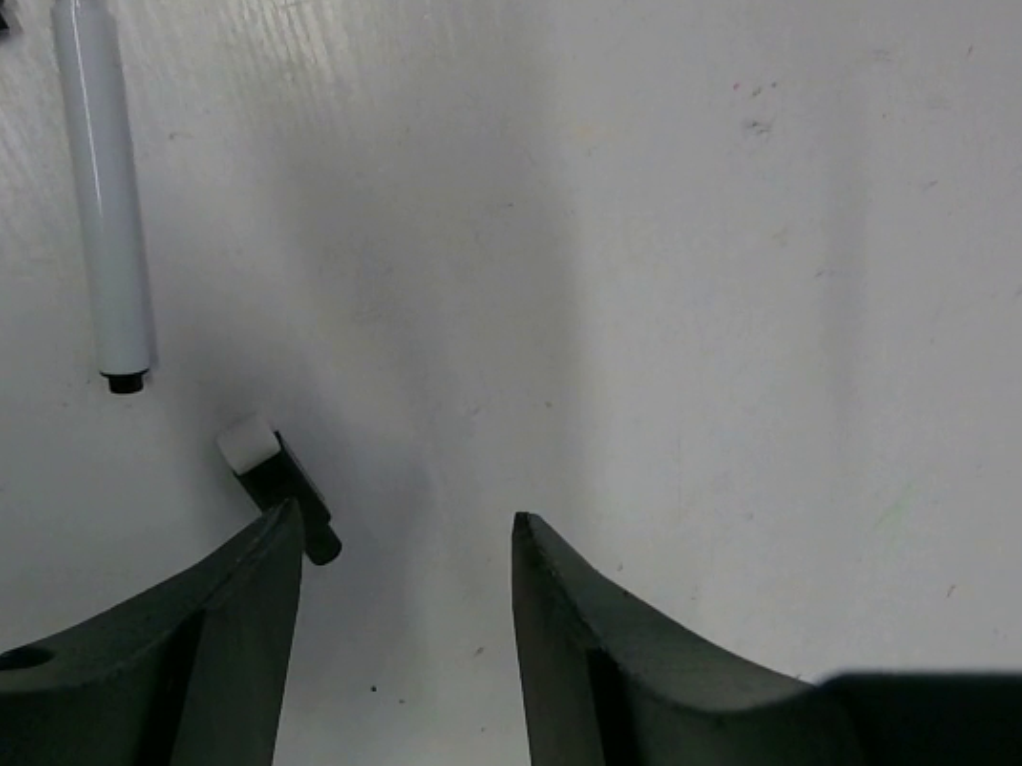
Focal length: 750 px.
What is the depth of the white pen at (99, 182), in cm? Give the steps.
Actual size ≈ 1.1 cm
Edges: (76, 185), (134, 178)
Apparent size = √((134 − 76)² + (185 − 178)²) = 58 px
Distance from the camera = focal length × actual size / apparent size = 750 × 1.1 / 58 = 14.2 cm
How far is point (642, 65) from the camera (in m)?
0.171
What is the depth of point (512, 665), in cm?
23.3
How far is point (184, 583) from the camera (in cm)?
10.3
